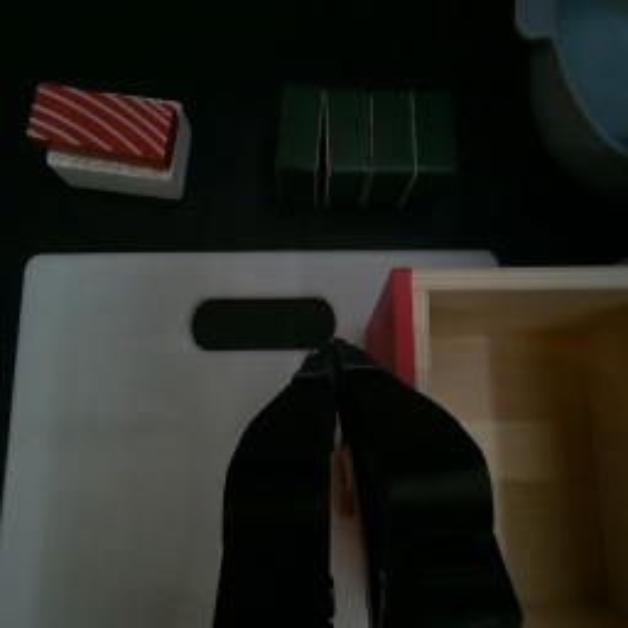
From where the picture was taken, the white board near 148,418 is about 8.0 inches away.
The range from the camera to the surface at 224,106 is 9.1 inches.
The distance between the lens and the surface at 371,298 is 8.4 inches.
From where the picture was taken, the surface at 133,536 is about 7.7 inches away.
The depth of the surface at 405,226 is 8.7 inches.
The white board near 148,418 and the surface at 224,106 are 5.6 inches apart.
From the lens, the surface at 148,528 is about 7.7 inches away.
